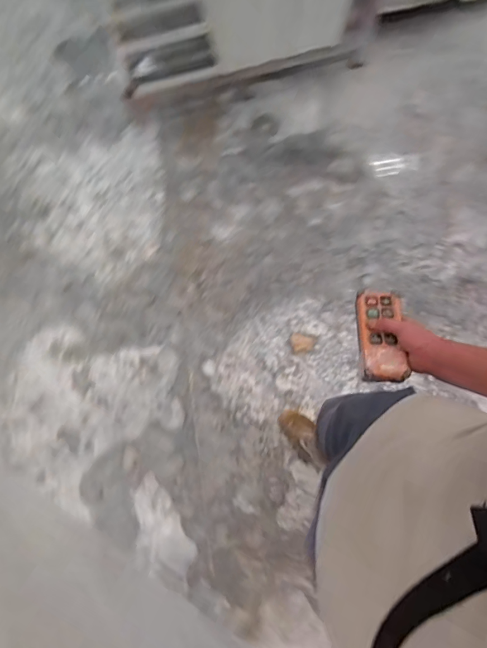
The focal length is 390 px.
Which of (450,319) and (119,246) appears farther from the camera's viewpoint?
(119,246)

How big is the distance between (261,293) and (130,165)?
2.407ft

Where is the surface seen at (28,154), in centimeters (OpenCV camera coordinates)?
(-90.4, -71.6, 163.3)

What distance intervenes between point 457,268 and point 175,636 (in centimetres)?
131.2

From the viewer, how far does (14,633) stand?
0.553 m

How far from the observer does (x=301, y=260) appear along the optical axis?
1.438 metres

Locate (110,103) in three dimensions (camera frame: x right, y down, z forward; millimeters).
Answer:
(-552, -915, 1607)

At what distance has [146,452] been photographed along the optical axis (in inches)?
50.58

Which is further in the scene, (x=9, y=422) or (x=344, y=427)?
(x=9, y=422)

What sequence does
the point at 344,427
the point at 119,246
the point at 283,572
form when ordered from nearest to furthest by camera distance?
1. the point at 344,427
2. the point at 283,572
3. the point at 119,246

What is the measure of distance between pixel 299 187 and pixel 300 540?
123.2cm

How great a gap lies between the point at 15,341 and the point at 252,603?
3.827 feet

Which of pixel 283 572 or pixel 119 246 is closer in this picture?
pixel 283 572

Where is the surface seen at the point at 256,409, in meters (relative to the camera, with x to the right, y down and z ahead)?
(0.043, 0.291, 1.315)

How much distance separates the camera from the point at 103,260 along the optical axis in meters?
1.533

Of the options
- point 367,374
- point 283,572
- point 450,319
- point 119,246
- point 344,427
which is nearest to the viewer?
point 367,374

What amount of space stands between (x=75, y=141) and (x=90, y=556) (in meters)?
1.434

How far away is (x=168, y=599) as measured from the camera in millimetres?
845

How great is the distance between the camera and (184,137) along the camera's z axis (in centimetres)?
157.4

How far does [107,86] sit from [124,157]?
304 millimetres

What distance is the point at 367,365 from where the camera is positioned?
604 millimetres

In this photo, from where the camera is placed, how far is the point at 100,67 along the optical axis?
153.0 centimetres

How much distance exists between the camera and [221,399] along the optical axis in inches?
52.37
